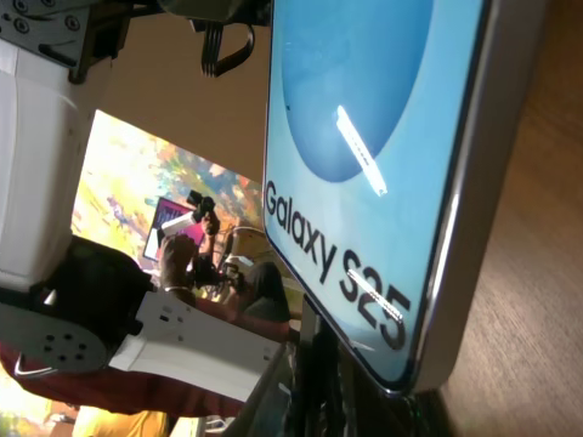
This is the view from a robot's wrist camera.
### Tell me the distance between the camera and point [78, 143]. (in cm) A rough figure will do. Answer in a sentence.
The distance from the camera to point [78, 143] is 26 centimetres.

### Estimate the distance from the camera to point [64, 323]. (in cm) A rough figure will do. Answer in a sentence.
The camera is separated from point [64, 323] by 30 centimetres.

### Which of point [431, 88] and point [224, 154] is at the greater distance from the camera? Answer in a sentence.
Of the pair point [431, 88] and point [224, 154], the one farther out is point [224, 154].

### depth from camera for point [510, 293]
(in cm) A rough figure will do. Answer in a sentence.
Seen from the camera, point [510, 293] lies at a depth of 42 centimetres.

### Which is closer: point [496, 267], point [516, 393]? Answer in a sentence.
In the depth comparison of point [496, 267] and point [516, 393], the closer one is point [516, 393].

